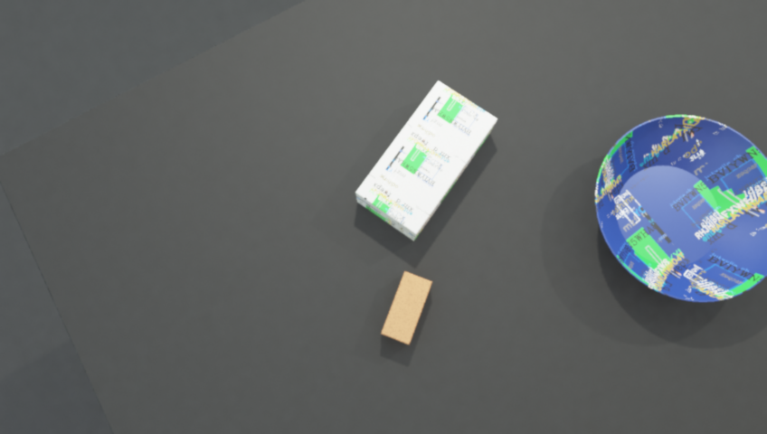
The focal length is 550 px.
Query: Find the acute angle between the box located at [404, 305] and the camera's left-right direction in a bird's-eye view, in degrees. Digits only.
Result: 69
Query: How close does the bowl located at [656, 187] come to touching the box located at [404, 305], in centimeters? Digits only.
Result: 16.3
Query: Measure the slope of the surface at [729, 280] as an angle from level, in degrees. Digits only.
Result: 51
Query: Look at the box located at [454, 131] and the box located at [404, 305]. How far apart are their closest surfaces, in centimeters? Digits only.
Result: 3.5
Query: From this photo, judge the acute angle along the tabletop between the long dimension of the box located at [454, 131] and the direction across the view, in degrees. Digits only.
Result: 55
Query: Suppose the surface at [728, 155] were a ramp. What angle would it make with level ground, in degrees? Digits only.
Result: 50
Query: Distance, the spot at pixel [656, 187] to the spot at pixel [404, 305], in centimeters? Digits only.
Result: 28.5
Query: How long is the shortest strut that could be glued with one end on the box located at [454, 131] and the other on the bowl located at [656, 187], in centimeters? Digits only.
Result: 10.8
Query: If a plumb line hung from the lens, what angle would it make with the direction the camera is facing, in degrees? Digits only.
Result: 12
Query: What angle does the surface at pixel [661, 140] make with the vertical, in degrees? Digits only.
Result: 41
